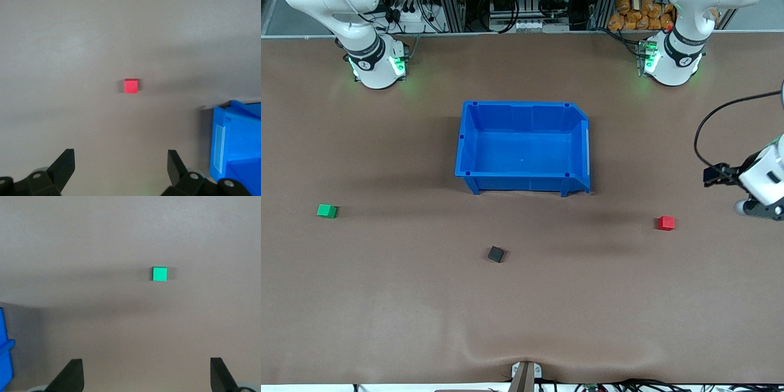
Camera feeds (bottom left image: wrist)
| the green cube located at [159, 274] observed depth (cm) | 57 |
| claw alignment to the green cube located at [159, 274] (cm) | right: 1, then up: 3 |
